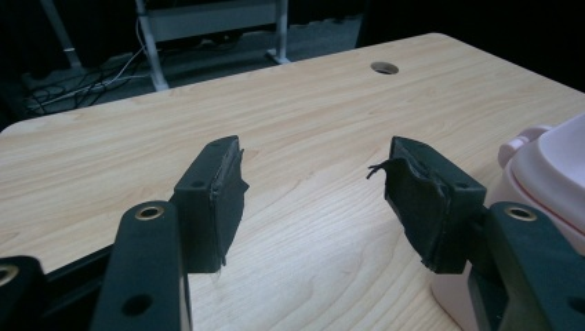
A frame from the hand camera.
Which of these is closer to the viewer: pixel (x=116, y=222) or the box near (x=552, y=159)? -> box near (x=552, y=159)
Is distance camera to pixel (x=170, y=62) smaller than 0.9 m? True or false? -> false
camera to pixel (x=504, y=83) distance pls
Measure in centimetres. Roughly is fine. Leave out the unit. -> 51
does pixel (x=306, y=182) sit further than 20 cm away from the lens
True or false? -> true
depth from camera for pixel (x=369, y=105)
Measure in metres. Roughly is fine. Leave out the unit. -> 0.43
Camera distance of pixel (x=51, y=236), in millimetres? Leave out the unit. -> 256
